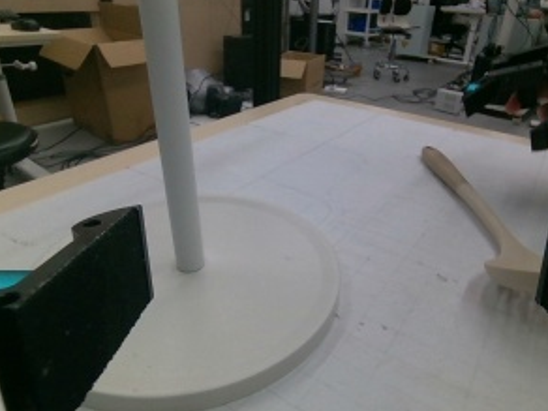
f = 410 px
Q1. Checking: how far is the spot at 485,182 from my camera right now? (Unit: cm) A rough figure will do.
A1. About 45 centimetres.

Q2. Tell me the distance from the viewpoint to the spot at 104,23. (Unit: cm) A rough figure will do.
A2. About 249 centimetres.

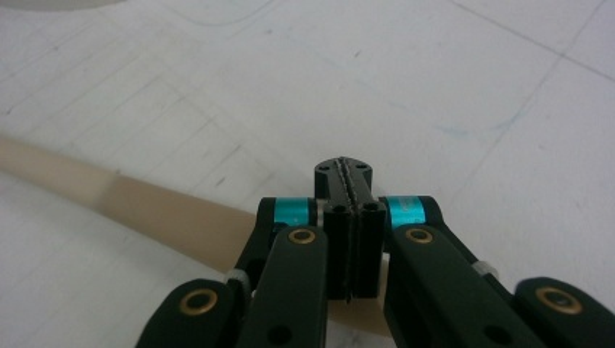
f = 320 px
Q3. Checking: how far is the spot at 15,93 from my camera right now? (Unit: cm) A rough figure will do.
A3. About 15 centimetres.

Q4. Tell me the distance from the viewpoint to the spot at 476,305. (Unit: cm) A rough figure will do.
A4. About 5 centimetres.

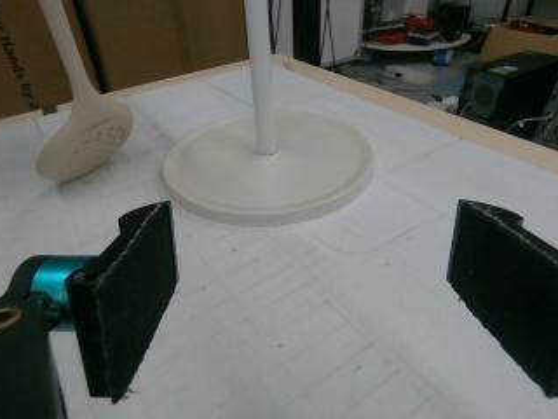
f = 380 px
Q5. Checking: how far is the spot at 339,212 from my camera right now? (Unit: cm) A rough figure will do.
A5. About 32 centimetres.

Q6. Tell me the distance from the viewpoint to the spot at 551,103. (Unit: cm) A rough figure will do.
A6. About 145 centimetres.

